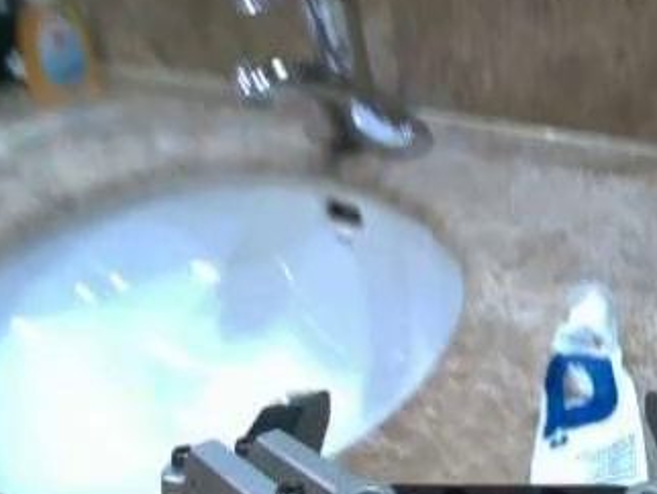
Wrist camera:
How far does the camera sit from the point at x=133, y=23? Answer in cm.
101.8 cm
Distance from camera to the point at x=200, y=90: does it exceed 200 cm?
No
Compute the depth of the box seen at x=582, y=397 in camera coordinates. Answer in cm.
28.5 cm
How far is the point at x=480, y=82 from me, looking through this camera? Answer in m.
0.604 m
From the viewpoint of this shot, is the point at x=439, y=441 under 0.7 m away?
Yes
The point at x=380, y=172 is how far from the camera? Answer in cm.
59.3 cm
